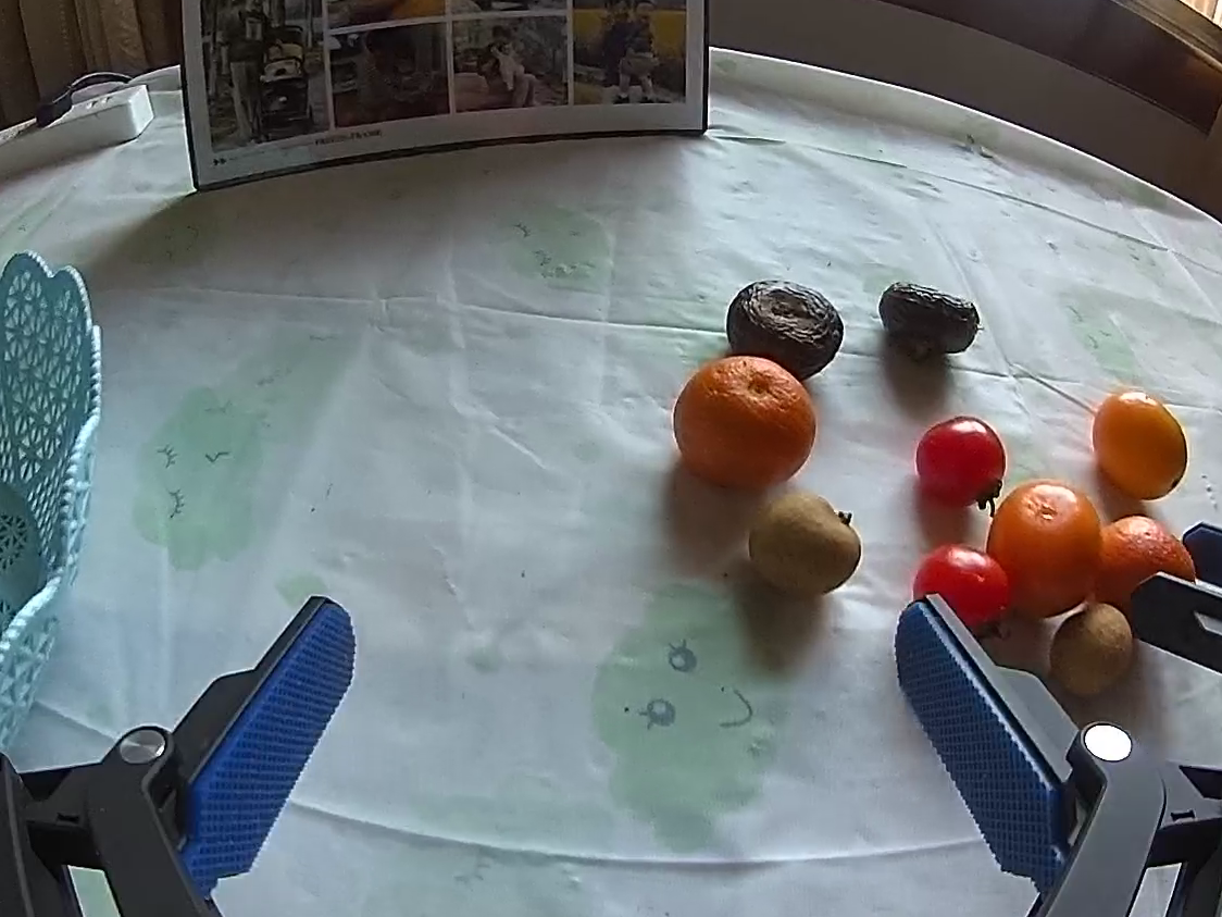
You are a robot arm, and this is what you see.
Question: Suppose the large orange at (744, 417) gets carried past the red tomato at (967, 579) to its far side. Would it go left or right across the image?
Answer: right

Question: Sweeping across the image from its right edge, which of the red tomato at (967, 579) or the large orange at (744, 417) would the gripper draw level with first?
Answer: the red tomato

